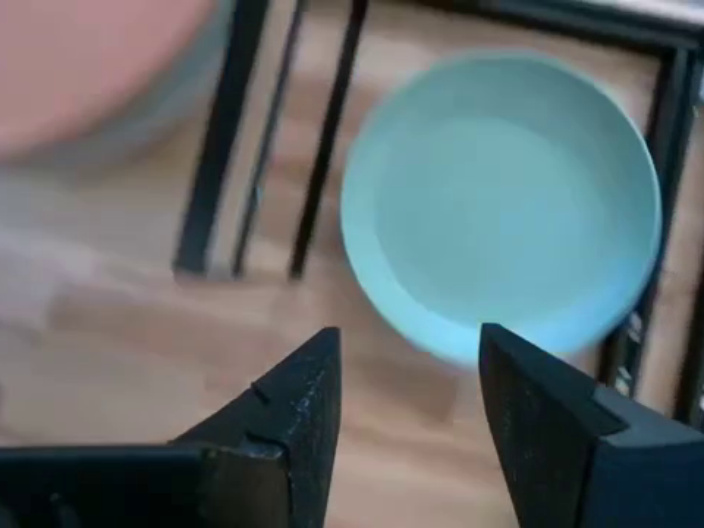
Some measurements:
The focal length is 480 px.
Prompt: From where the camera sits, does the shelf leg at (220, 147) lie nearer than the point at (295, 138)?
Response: Yes.

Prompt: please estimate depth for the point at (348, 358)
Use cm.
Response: About 32.6 centimeters.

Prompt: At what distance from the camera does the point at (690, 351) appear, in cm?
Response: About 30.8 centimeters.

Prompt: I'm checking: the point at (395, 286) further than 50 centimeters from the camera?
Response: No.

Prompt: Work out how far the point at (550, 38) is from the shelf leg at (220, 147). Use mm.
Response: About 277 millimeters.

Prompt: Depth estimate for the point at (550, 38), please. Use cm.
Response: About 32.7 centimeters.

